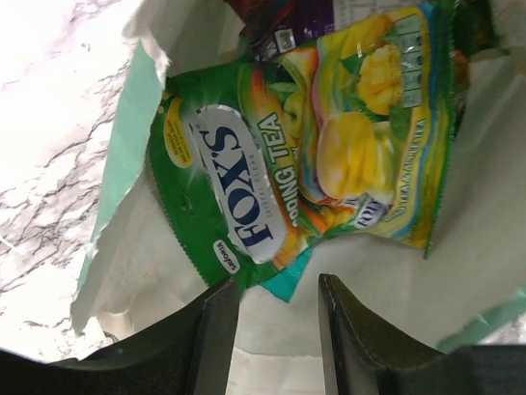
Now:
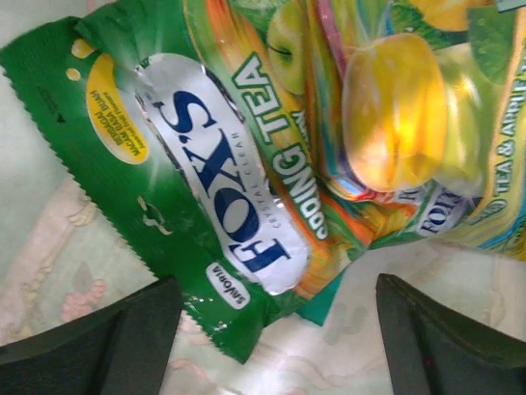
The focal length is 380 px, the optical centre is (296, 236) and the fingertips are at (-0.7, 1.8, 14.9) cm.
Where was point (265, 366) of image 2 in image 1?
[251, 328]
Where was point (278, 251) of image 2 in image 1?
[266, 233]
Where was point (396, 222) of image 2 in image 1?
[341, 219]
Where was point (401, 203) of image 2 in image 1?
[346, 206]
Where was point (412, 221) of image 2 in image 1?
[352, 218]
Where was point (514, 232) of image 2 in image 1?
[410, 227]
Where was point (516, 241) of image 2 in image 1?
[411, 233]
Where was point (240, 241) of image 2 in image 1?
[243, 224]
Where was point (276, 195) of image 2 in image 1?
[273, 195]
